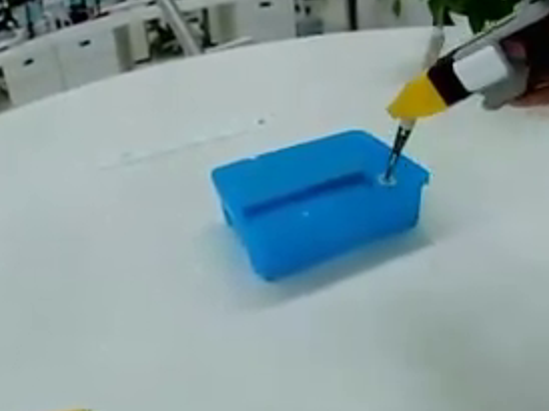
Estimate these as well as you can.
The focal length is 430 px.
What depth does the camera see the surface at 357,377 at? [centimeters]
Roughly 25.2 centimeters.
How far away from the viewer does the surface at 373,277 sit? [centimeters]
Roughly 32.6 centimeters.
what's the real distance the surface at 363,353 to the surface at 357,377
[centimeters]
Roughly 2.0 centimeters.
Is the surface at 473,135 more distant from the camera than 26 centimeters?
Yep.
